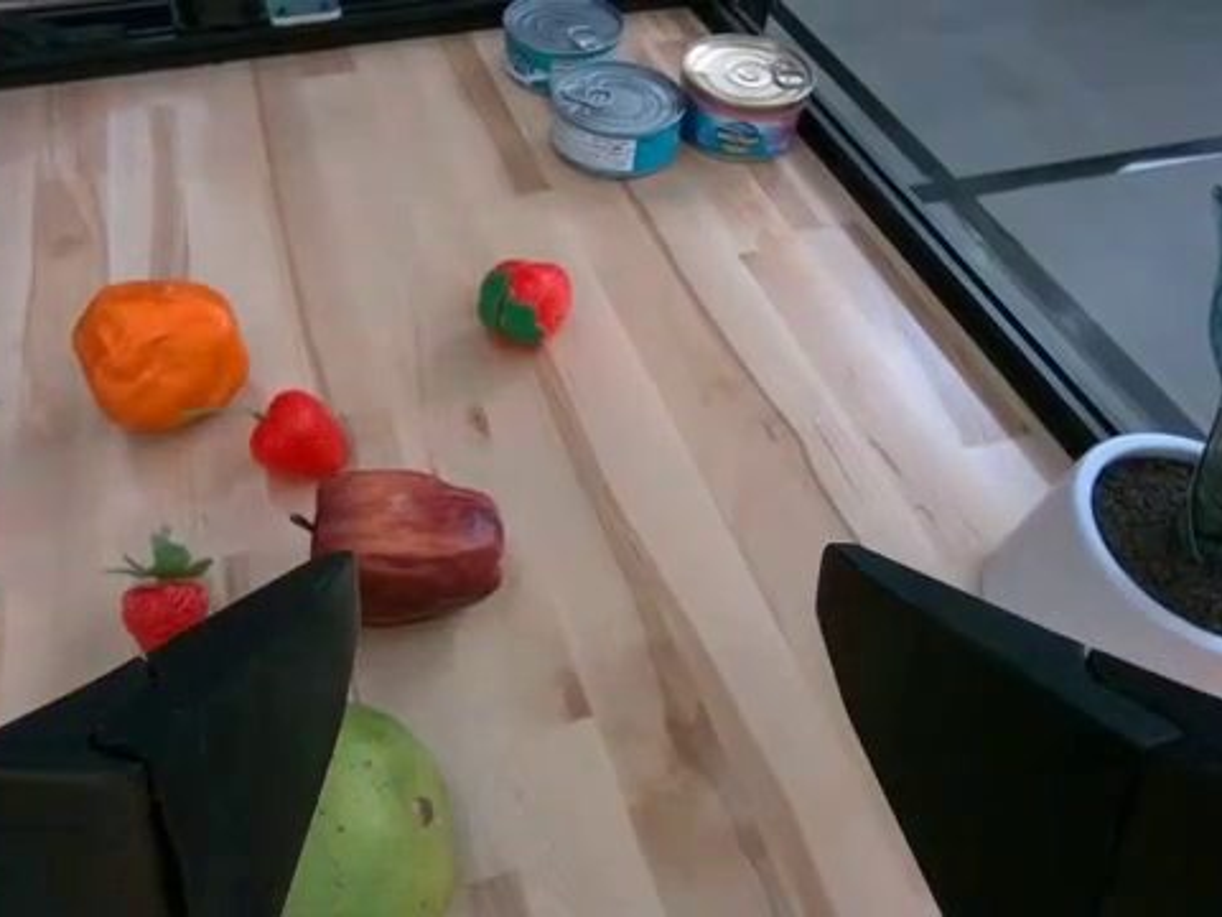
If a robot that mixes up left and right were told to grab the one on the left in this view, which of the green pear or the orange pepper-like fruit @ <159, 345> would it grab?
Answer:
the green pear
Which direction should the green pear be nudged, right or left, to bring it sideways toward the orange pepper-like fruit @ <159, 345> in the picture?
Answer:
left
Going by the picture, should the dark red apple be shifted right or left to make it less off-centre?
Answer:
right
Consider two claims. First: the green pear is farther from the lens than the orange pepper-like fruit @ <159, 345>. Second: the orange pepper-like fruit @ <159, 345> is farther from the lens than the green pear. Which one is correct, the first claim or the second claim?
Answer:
the second claim
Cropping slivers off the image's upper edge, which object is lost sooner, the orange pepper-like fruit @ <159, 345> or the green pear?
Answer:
the orange pepper-like fruit
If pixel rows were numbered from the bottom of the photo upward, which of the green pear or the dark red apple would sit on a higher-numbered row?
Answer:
the dark red apple
